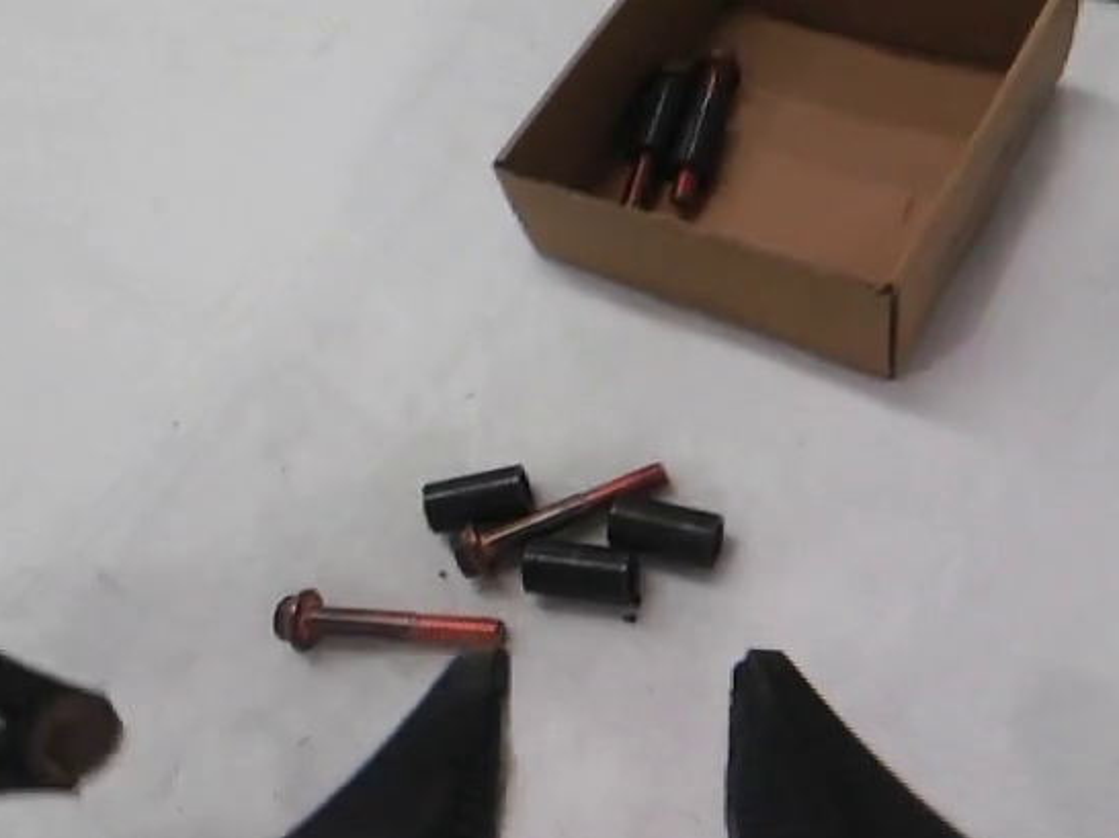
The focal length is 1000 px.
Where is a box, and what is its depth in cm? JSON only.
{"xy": [777, 277], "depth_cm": 31.1}
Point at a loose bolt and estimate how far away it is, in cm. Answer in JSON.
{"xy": [390, 621], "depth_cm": 31.7}
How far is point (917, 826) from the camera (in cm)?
8.3
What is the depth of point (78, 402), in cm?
39.8
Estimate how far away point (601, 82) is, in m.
0.38
